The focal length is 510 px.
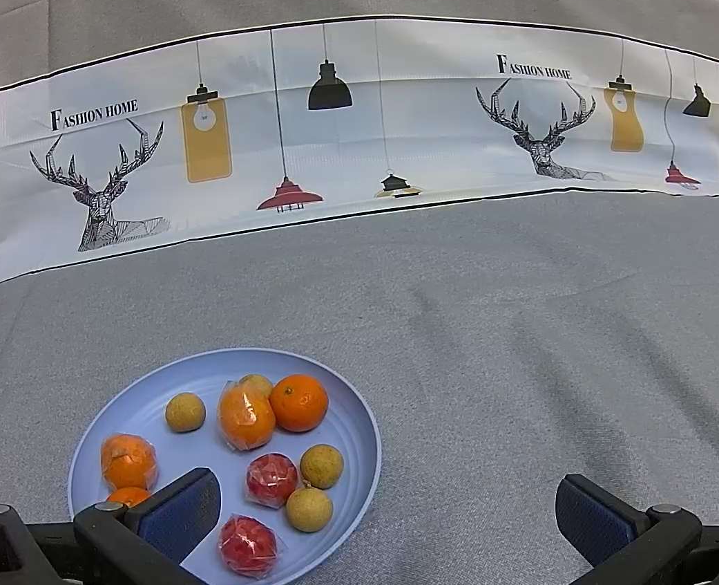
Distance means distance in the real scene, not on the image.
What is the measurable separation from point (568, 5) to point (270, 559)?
786mm

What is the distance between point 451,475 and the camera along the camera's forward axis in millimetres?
293

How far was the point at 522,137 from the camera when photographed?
70.4cm

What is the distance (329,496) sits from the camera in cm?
28.2

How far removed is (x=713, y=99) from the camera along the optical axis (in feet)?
2.319

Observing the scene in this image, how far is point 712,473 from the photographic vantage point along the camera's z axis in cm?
26.6

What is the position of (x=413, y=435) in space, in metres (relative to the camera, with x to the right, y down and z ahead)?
(0.034, 0.092, 0.323)

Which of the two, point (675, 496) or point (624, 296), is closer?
point (675, 496)

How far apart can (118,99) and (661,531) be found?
2.404ft

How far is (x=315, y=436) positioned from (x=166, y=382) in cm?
12.2

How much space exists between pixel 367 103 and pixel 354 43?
86mm

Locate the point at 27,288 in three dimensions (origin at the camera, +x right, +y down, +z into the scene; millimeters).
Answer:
(-389, -17, 516)

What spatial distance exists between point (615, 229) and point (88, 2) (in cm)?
75.5

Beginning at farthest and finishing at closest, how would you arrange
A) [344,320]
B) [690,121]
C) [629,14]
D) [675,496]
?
[690,121] → [629,14] → [344,320] → [675,496]

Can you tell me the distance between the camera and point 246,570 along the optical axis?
0.771ft

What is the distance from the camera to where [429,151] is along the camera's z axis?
694 mm

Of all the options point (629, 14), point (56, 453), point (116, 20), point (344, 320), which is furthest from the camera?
point (629, 14)

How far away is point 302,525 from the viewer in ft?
0.844

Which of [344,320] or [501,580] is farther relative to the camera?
[344,320]

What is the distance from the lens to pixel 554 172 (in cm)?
69.5

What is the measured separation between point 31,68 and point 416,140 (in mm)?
560

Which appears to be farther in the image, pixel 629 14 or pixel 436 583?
pixel 629 14

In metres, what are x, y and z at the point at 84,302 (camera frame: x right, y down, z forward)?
(-0.286, 0.003, 0.485)
